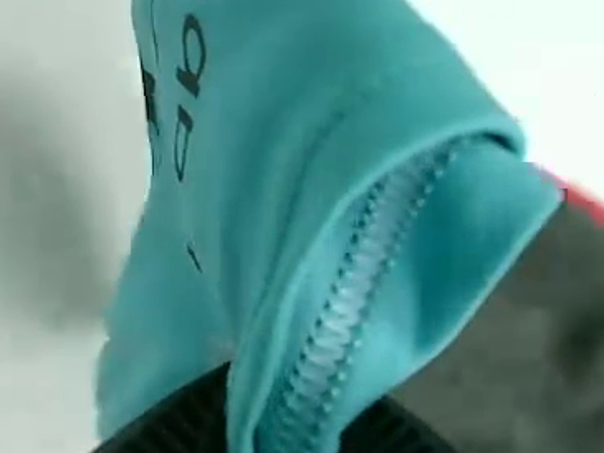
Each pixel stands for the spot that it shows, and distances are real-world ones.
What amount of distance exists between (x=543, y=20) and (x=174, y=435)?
283mm

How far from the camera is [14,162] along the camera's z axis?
27.5 centimetres

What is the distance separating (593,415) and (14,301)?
0.225 metres

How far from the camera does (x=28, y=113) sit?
278mm

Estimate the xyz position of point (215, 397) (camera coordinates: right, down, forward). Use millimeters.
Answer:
(-14, 28, 120)

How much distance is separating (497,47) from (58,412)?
232mm

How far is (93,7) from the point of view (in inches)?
11.30

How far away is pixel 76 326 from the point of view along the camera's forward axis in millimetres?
274

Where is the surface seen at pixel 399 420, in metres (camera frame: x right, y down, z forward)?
(0.015, 0.030, 0.113)

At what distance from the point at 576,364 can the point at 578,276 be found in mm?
35

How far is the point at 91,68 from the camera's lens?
285 millimetres

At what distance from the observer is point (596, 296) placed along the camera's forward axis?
296 mm

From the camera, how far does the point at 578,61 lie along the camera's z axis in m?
0.335

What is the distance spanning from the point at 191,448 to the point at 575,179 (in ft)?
0.877

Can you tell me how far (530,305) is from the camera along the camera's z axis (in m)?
0.291

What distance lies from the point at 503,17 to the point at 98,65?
0.560 feet

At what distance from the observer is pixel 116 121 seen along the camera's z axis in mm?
285

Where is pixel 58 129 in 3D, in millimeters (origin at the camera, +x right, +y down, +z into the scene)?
(-89, -35, 280)
